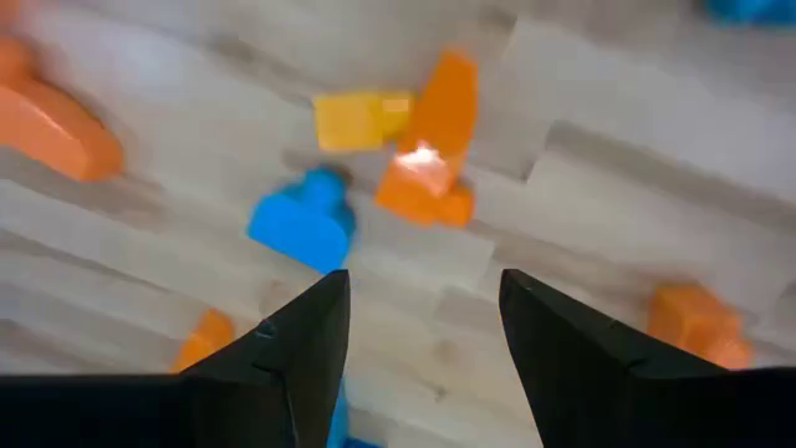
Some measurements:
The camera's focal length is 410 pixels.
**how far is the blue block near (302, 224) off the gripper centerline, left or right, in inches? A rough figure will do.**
left 3 in

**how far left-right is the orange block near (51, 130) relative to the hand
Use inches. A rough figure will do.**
left 9 in

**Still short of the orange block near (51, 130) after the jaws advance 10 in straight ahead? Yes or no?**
no

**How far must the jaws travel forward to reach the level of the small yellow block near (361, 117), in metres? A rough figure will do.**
approx. 0.14 m

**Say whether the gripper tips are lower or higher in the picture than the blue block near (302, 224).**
lower

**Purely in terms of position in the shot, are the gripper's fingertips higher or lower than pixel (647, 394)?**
higher

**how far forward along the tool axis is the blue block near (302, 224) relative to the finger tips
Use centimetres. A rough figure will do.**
approx. 14 cm

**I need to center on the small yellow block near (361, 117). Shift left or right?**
left

